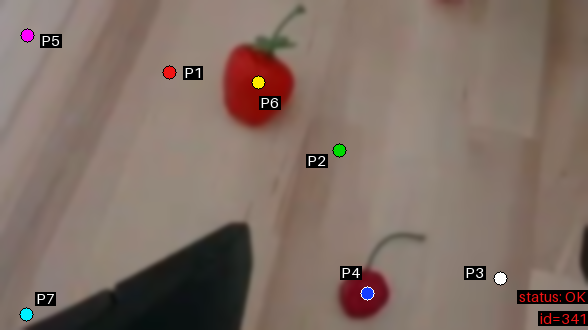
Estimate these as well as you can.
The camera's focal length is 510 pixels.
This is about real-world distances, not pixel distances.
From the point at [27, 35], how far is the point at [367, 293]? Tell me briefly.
About 0.250 m, straight-line.
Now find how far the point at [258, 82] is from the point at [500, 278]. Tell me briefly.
About 0.170 m apart.
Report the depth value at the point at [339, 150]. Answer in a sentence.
Its depth is about 0.297 m.
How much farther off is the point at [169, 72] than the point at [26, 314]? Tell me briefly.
About 0.047 m.
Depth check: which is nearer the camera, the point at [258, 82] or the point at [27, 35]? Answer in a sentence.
I'd say the point at [258, 82].
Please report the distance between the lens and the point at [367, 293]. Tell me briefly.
0.257 m.
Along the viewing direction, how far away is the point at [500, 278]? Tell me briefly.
Depth: 0.268 m.
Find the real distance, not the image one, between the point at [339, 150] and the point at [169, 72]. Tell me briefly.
0.112 m
